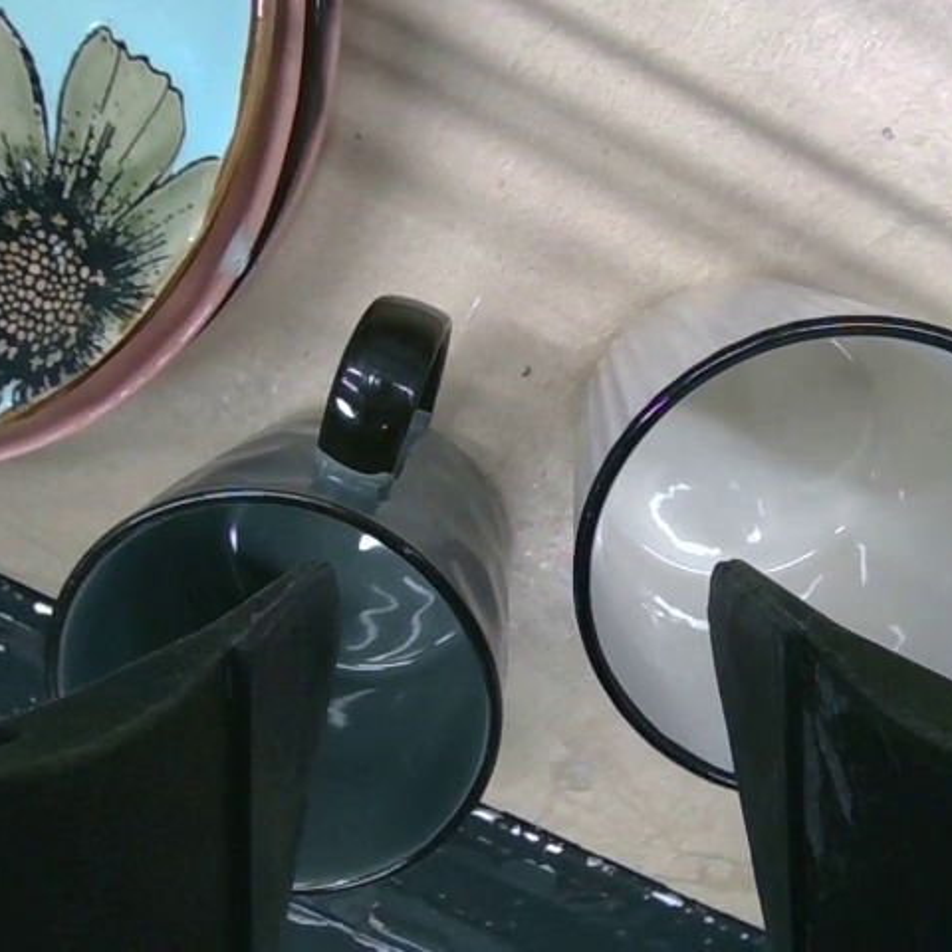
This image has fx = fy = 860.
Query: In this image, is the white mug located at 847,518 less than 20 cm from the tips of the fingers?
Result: yes
